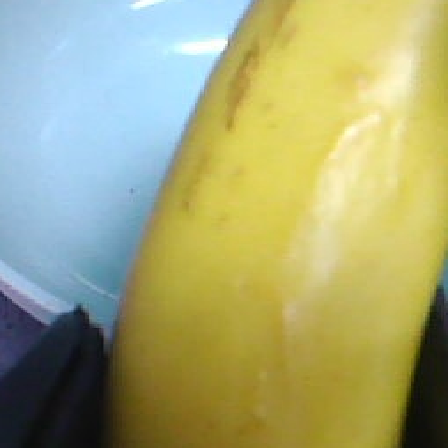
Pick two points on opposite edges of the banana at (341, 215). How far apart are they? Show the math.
True size ≈ 3.4 cm
Edge pixels: (174, 160), (446, 250)
Size in the image = √((446 - 174)² + (250 - 160)²) = 287 px
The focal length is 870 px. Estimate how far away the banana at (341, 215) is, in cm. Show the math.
Depth = focal length · true size / size in the image = 870 · 3.4 / 287 = 10.3 cm
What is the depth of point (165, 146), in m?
0.310
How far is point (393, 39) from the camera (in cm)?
9.6
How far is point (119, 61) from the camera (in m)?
0.317
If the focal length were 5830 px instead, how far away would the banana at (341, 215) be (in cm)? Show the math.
Depth = focal length · true size / size in the image = 5830 · 3.4 / 287 = 69.1 cm
